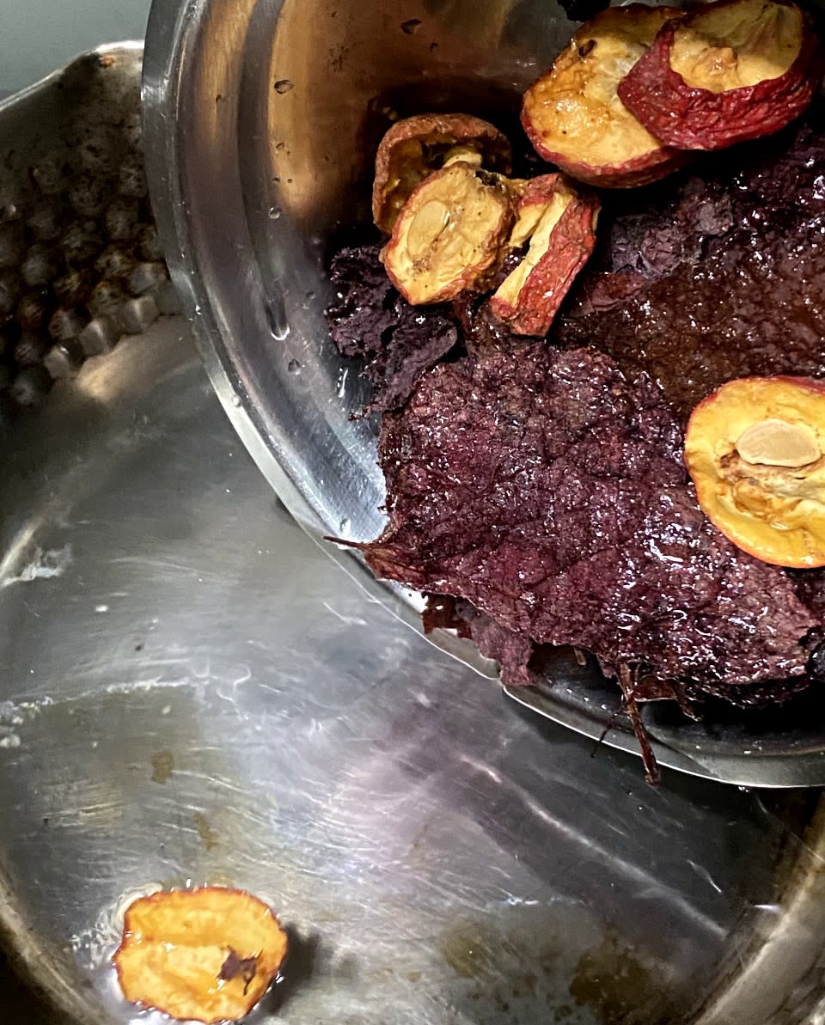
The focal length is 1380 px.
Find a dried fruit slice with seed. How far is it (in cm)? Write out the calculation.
Pixel: (546, 253)
Opposite edges: (519, 332), (568, 185)
Size in pixels = √((568 − 519)² + (332 − 185)²) = 155 px
True size ≈ 2.0 cm
Depth = focal length × true size ÷ size in pixels = 1380 × 2.0 ÷ 155 = 17.8 cm
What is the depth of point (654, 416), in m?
0.17
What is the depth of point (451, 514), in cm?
18.7
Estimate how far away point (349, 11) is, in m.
0.18
